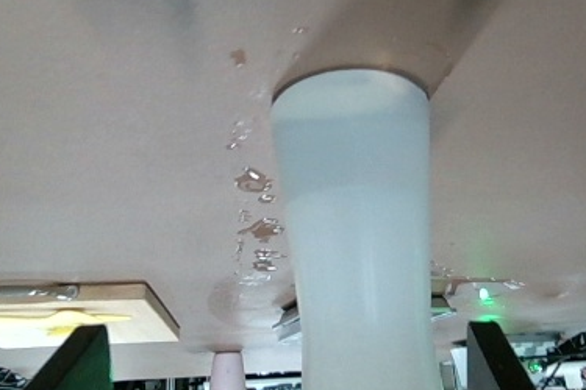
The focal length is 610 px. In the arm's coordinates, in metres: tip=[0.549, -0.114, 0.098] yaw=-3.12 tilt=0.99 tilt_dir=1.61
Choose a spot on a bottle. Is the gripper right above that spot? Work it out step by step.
Bottle: at (355, 264)
Where the gripper would land: (286, 12)
Error right in the image ≈ 0.021 m
Error up in the image ≈ -0.044 m
Image right, in the arm's axes = (cos(yaw), sin(yaw)) = (cos(-3.12), sin(-3.12)) = (-1.000, -0.022)
Image up, in the arm's axes = (-sin(yaw), cos(yaw)) = (0.022, -1.000)
Move = error right * image right + error up * image up = 0.021 * (-1.000, -0.022) + (-0.044) * (0.022, -1.000) = (-0.022, 0.044) m
Target = tip + move = (0.549, -0.114) + (-0.022, 0.044) = (0.527, -0.070) m
Distance to move = sqrt((-0.022)^2 + 0.044^2) = 0.049 m
Lined up (within 0.02 m)? 0.049 >= 0.02, so no
